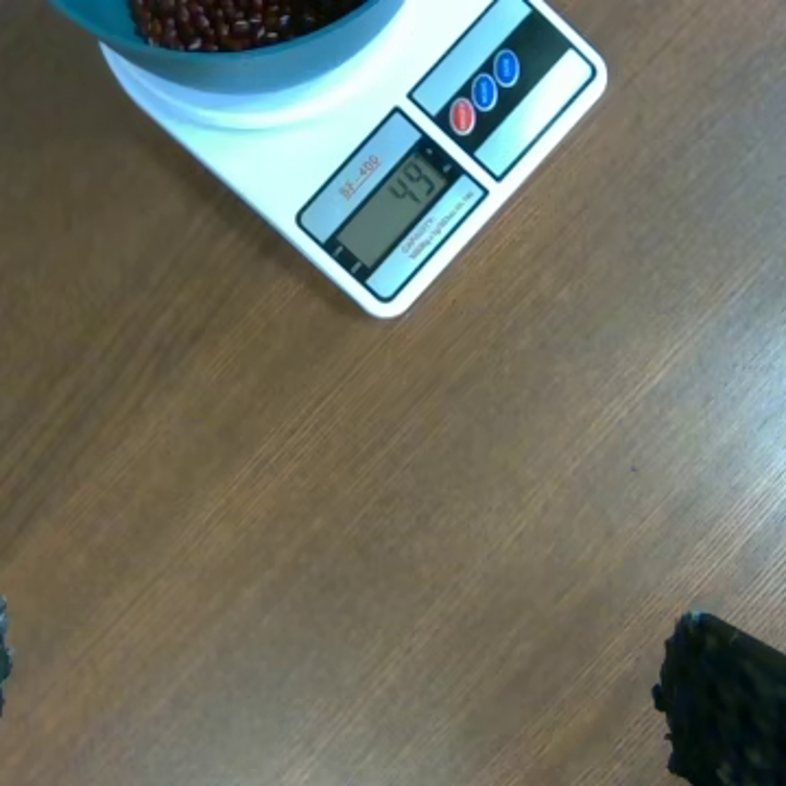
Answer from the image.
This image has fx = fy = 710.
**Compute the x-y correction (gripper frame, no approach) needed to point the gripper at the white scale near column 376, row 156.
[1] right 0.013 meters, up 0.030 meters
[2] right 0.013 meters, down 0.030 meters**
1

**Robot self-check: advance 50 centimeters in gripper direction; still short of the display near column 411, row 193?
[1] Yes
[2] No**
2

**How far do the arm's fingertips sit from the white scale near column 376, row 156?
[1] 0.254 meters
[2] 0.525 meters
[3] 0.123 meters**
1

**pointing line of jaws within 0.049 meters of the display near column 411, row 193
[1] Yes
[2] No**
1

